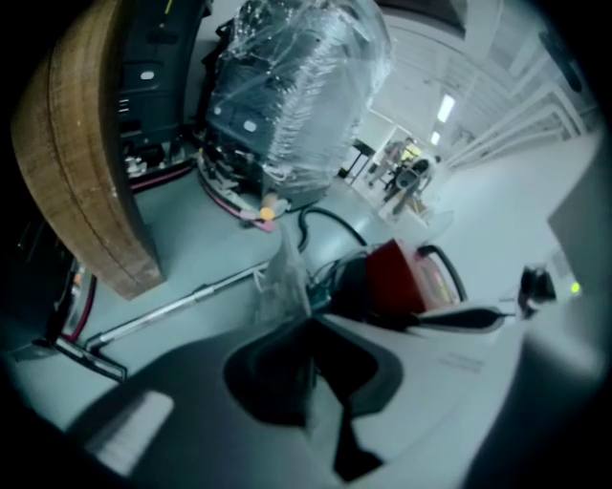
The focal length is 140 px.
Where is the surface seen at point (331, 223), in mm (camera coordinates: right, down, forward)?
(168, -144, 966)

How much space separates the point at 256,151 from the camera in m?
0.475

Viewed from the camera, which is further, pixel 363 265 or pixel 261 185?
pixel 261 185

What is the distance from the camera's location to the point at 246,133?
1.432ft

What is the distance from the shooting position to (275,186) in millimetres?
601

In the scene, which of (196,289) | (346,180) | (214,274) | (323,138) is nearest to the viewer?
(196,289)

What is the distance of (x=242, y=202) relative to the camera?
0.583 meters

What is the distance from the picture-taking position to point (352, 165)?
1.767 m

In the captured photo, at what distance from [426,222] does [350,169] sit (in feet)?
5.618

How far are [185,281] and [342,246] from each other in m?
0.785

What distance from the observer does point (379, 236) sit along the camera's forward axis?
123.6 centimetres

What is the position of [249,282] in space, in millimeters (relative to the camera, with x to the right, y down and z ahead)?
(-201, 134, 477)

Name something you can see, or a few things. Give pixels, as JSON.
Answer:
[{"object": "thin grey dust bag", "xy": [282, 278]}]

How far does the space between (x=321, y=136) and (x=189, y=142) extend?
1149 millimetres

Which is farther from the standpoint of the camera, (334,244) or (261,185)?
(334,244)

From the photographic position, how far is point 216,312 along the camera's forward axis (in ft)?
1.224

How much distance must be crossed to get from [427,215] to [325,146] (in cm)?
285.2

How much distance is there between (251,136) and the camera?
0.439 meters
